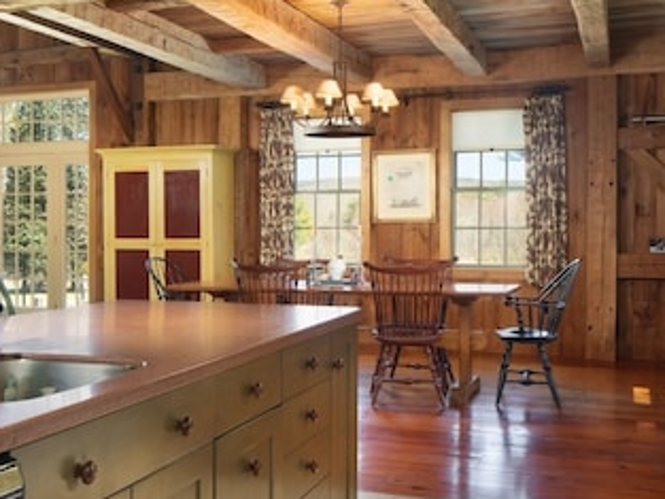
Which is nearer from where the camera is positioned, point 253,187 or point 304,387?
point 304,387

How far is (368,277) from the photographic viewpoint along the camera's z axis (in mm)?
6494

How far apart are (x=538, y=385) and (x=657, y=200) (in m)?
1.99

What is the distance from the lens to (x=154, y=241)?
24.9ft

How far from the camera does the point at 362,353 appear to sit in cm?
777

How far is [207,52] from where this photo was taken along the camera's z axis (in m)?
6.81

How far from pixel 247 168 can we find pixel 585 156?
2857 mm

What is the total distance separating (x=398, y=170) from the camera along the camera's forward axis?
25.6 ft

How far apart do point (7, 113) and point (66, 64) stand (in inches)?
31.6

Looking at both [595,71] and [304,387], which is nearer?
[304,387]

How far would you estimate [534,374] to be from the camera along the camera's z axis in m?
6.69

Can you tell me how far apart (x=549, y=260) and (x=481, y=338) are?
0.84m

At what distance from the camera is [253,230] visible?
26.5 feet

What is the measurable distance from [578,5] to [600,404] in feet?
7.84

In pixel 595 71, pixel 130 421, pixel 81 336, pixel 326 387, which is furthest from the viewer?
pixel 595 71

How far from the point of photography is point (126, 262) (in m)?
7.67

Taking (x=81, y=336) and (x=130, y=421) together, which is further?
(x=81, y=336)

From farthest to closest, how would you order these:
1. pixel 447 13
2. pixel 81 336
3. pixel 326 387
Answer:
pixel 447 13
pixel 326 387
pixel 81 336

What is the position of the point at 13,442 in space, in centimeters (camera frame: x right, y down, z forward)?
(-48, 29, 132)

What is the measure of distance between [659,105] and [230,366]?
6.04 m

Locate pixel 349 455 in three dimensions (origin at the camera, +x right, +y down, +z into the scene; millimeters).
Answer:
(52, 694, 3093)

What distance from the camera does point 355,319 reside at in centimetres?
308

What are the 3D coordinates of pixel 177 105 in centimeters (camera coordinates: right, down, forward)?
(-143, -133, 814)
